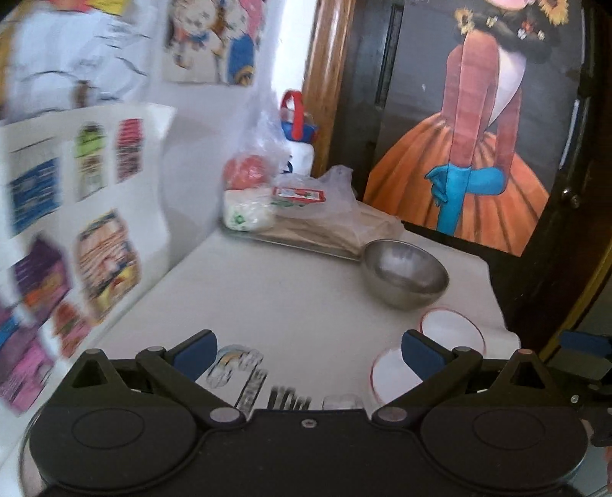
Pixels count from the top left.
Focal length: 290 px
1. From where the camera sits, does the spot at (367, 166) lie nearer than the spot at (251, 181)?
No.
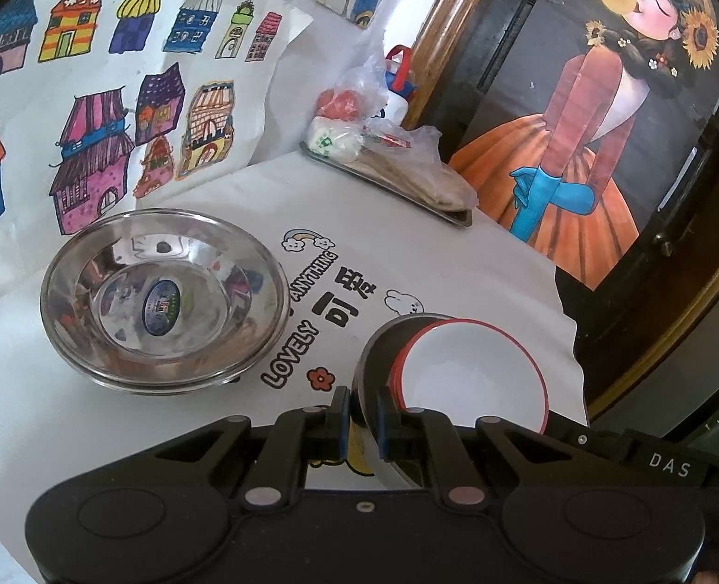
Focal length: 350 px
2. From where the camera sits, does the spot at (534, 546) lie nearer than the spot at (298, 424)?
Yes.
